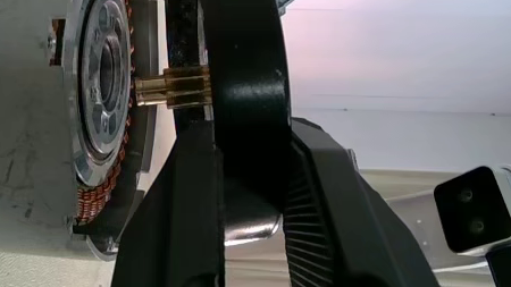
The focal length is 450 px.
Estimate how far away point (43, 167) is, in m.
0.076
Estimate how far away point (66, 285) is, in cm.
15.5
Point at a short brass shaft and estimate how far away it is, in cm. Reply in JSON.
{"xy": [168, 87], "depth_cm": 12.5}
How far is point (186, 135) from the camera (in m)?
0.084
